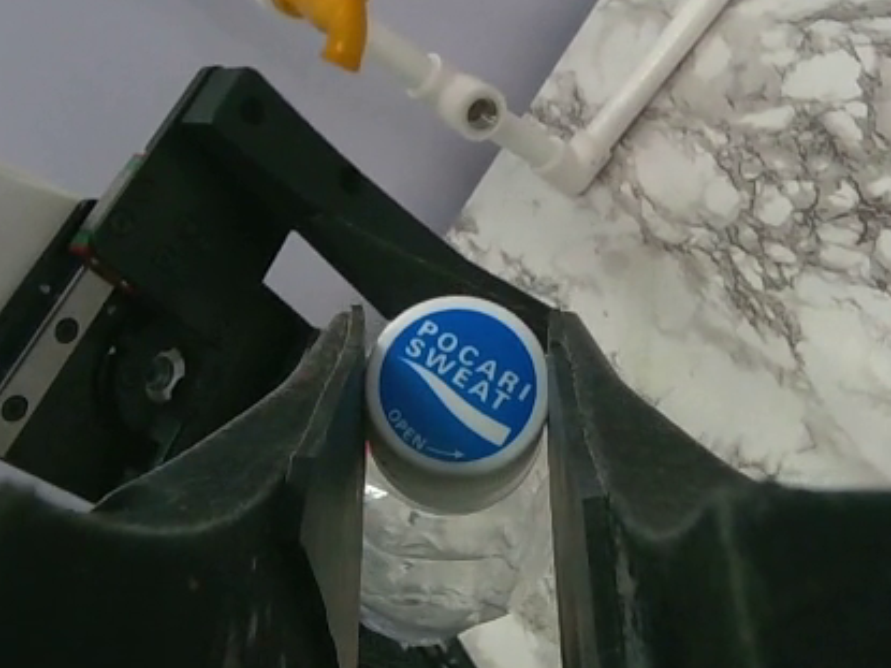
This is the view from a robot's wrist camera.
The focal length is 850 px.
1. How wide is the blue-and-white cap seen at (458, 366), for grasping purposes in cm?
2.3 cm
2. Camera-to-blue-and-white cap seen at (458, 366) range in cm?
12.1 cm
